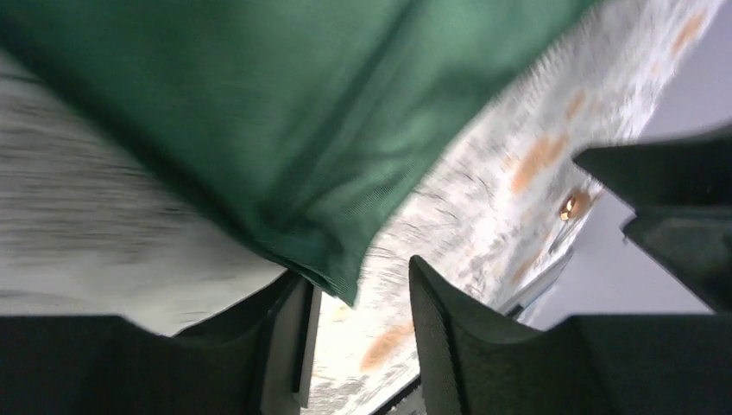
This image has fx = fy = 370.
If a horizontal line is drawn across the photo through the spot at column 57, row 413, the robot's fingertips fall above it.
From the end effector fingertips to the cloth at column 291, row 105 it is 7 cm.
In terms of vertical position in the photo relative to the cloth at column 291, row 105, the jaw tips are further down.
